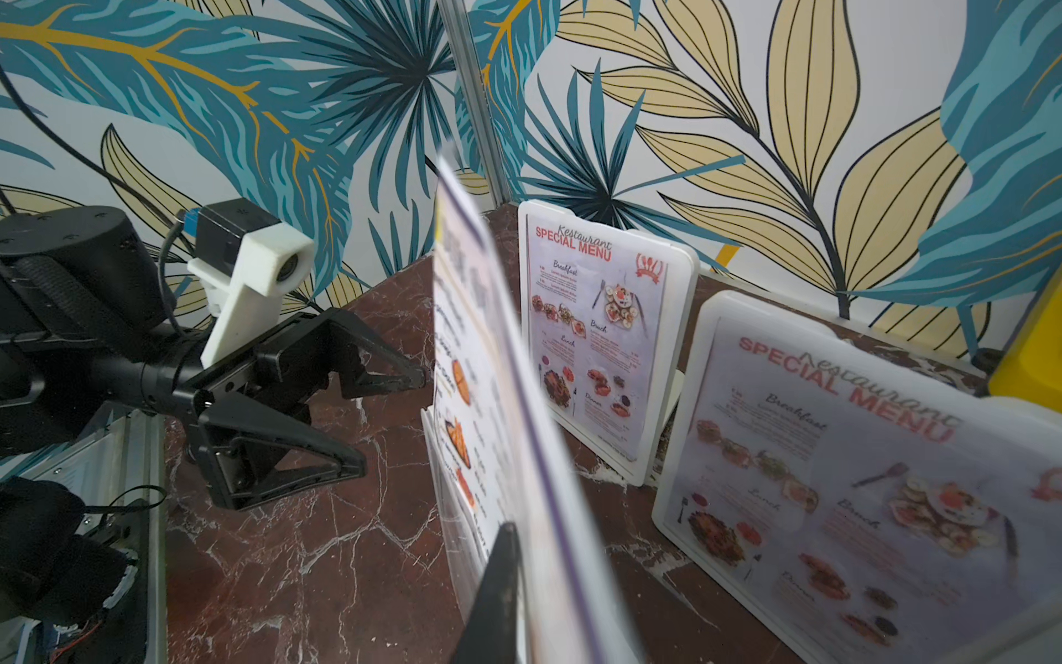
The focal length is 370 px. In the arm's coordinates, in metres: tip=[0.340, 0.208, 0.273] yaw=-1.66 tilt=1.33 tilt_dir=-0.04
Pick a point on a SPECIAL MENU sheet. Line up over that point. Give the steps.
SPECIAL MENU sheet: at (595, 294)
Where the gripper would land: below the image
Gap right in the image ≈ 0.041 m
Gap up in the image ≈ 0.212 m
Image right, in the arm's axes = (cos(yaw), sin(yaw)) = (cos(-1.66), sin(-1.66)) = (-0.089, -0.996)
Image up, in the arm's axes = (-sin(yaw), cos(yaw)) = (0.996, -0.089)
Move = gap right × image right + gap up × image up = 0.041 × (-0.089, -0.996) + 0.212 × (0.996, -0.089) = (0.208, -0.060) m
New position = tip + move = (0.340, 0.208) + (0.208, -0.060) = (0.548, 0.148) m
Length of the move = √(0.208² + (-0.060)²) = 0.216 m
Lined up before the move (within 0.02 m)? 0.216 ≥ 0.02, so no
